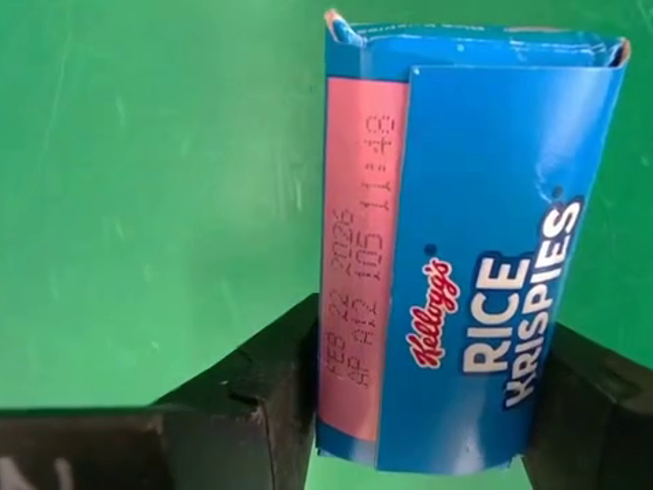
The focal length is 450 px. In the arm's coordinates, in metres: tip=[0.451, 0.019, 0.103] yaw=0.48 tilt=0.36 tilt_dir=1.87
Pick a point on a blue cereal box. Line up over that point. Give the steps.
Blue cereal box: at (467, 244)
Where the gripper would land: (419, 317)
Offset right in the image ≈ 0.000 m
Offset up in the image ≈ 0.019 m
Image right, in the arm's axes = (cos(yaw), sin(yaw)) = (cos(0.48), sin(0.48)) = (0.887, 0.462)
Image up, in the arm's axes = (-sin(yaw), cos(yaw)) = (-0.462, 0.887)
Move = offset right × image right + offset up × image up = 0.000 × (0.887, 0.462) + 0.019 × (-0.462, 0.887) = (-0.009, 0.017) m
Goal = tip + move = (0.451, 0.019) + (-0.009, 0.017) = (0.442, 0.036) m
Length of the move = √((-0.009)² + 0.017²) = 0.019 m
Lined up to begin with (within 0.02 m)? 0.019 < 0.02, so yes
